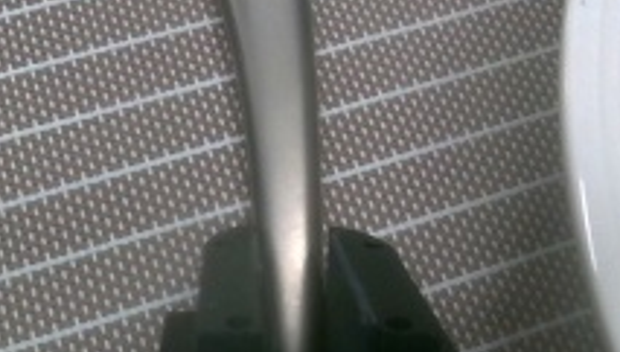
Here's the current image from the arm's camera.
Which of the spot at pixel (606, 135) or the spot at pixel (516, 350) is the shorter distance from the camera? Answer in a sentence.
The spot at pixel (606, 135) is closest.
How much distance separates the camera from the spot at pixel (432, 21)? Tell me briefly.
Close to 13.4 centimetres.
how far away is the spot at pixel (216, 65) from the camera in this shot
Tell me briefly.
Around 11.6 centimetres.
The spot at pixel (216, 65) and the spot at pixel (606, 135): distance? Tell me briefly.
approx 6.4 centimetres
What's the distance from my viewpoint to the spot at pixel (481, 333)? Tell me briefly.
Maybe 11.4 centimetres.
